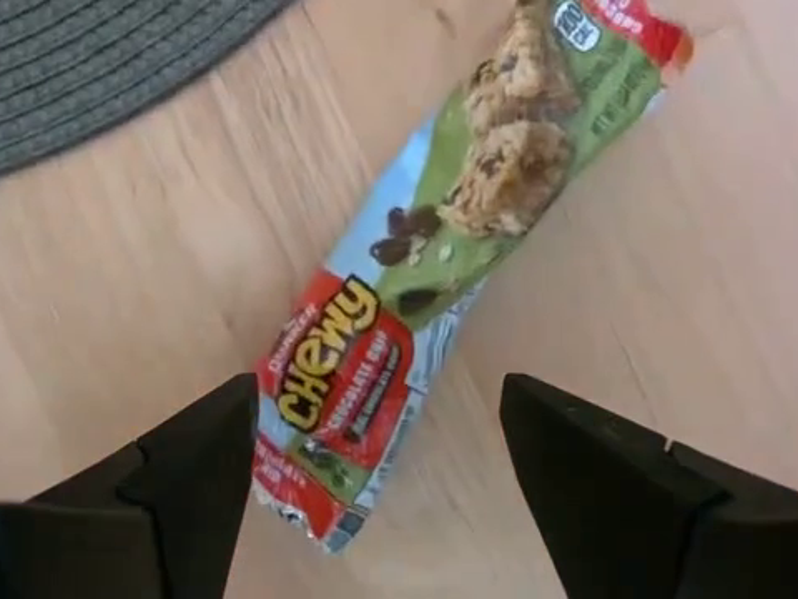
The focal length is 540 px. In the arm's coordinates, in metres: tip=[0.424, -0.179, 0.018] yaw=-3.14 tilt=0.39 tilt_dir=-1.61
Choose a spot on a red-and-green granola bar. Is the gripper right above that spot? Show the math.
Red-and-green granola bar: at (443, 250)
Going straight down, the gripper lands at: (381, 393)
Error right in the image ≈ 0.011 m
Error up in the image ≈ 0.029 m
Image right, in the arm's axes = (cos(yaw), sin(yaw)) = (cos(-3.14), sin(-3.14)) = (-1.000, -0.002)
Image up, in the arm's axes = (-sin(yaw), cos(yaw)) = (0.002, -1.000)
Move = error right · image right + error up · image up = 0.011 · (-1.000, -0.002) + 0.029 · (0.002, -1.000) = (-0.011, -0.029) m
Target = tip + move = (0.424, -0.179) + (-0.011, -0.029) = (0.413, -0.208) m
Length of the move = √((-0.011)² + (-0.029)²) = 0.031 m
Lined up (within 0.02 m)? 0.031 ≥ 0.02, so no
